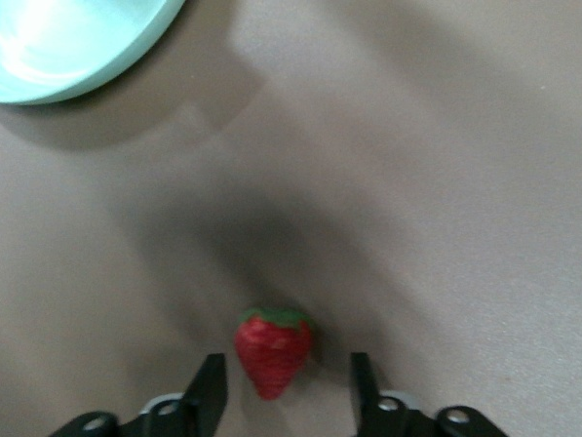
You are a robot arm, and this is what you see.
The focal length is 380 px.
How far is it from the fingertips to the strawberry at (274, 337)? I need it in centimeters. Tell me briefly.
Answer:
Distance from the claw tips to the strawberry at (274, 337) is estimated at 2.1 cm.
